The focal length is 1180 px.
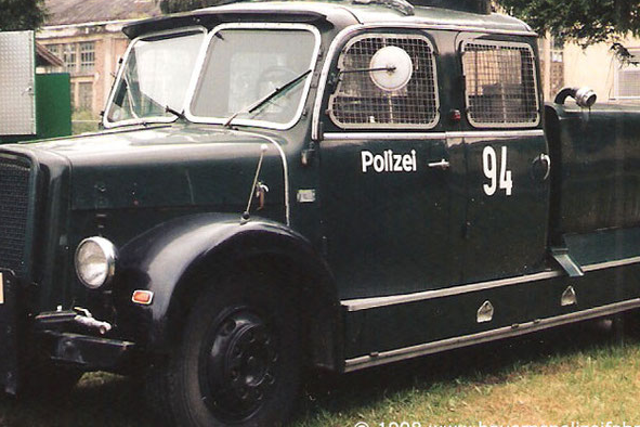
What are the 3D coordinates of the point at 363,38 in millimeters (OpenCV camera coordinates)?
(237, -958, 6455)

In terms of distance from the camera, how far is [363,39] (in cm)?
646

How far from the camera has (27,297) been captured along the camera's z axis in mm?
5425

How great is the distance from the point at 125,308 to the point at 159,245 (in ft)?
1.09

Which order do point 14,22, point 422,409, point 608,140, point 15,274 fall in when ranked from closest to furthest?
point 15,274
point 422,409
point 608,140
point 14,22

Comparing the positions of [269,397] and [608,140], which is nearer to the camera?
[269,397]

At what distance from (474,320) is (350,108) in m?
1.49

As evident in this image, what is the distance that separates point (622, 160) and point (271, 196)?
293cm

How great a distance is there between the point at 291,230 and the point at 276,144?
508 mm

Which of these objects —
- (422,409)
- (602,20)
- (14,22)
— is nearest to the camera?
(422,409)

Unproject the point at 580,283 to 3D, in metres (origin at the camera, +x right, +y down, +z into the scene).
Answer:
(1.67, 0.45, 7.55)

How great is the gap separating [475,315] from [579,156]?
1.41 meters

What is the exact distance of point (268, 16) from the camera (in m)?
6.52

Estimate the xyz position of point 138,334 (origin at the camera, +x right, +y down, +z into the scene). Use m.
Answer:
(-0.81, 0.54, 5.31)

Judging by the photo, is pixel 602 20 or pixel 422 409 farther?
pixel 602 20

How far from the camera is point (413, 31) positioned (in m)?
6.71

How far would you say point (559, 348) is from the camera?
819 centimetres

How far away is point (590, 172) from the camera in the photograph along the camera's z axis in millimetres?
7663

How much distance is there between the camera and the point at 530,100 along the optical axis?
7.31 m

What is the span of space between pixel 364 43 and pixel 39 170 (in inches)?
78.6

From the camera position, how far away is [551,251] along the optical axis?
7.50 m

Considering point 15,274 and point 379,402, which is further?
point 379,402

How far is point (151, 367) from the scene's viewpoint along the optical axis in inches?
216
